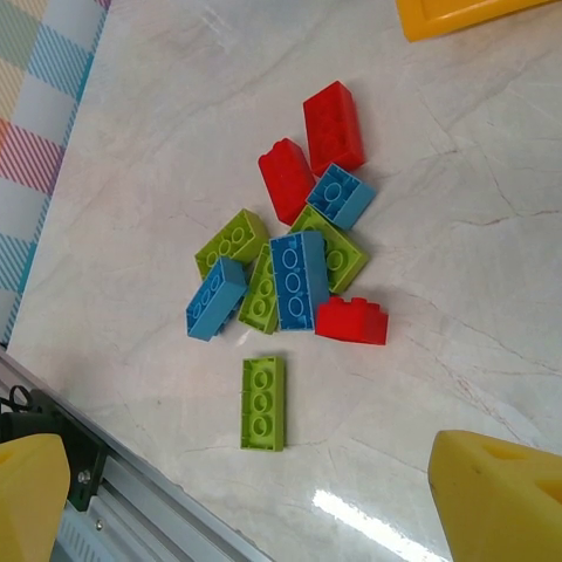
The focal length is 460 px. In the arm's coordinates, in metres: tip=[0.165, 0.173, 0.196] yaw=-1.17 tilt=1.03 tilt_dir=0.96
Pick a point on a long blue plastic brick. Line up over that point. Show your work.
Long blue plastic brick: at (300, 272)
Going straight down, the gripper lands at: (503, 452)
Offset right in the picture ≈ -0.094 m
Offset up in the picture ≈ 0.113 m
Picture right, in the arm's axes = (cos(yaw), sin(yaw)) = (cos(-1.17), sin(-1.17)) = (0.390, -0.921)
Picture up, in the arm's axes = (-sin(yaw), cos(yaw)) = (0.921, 0.390)
Move = offset right * picture right + offset up * picture up = -0.094 * (0.390, -0.921) + 0.113 * (0.921, 0.390) = (0.067, 0.131) m
Goal = tip + move = (0.165, 0.173) + (0.067, 0.131) = (0.232, 0.304) m
Length of the move = sqrt(0.067^2 + 0.131^2) = 0.147 m
Lined up before moving (within 0.02 m)? 0.147 >= 0.02, so no
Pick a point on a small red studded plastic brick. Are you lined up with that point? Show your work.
Small red studded plastic brick: at (334, 139)
Going straight down, the gripper lands at: (503, 452)
Offset right in the picture ≈ -0.064 m
Offset up in the picture ≈ 0.205 m
Picture right, in the arm's axes = (cos(yaw), sin(yaw)) = (cos(-1.17), sin(-1.17)) = (0.390, -0.921)
Picture up, in the arm's axes = (-sin(yaw), cos(yaw)) = (0.921, 0.390)
Move = offset right * picture right + offset up * picture up = -0.064 * (0.390, -0.921) + 0.205 * (0.921, 0.390) = (0.164, 0.139) m
Goal = tip + move = (0.165, 0.173) + (0.164, 0.139) = (0.329, 0.312) m
Length of the move = sqrt(0.164^2 + 0.139^2) = 0.215 m
Lined up (within 0.02 m)? 0.215 >= 0.02, so no
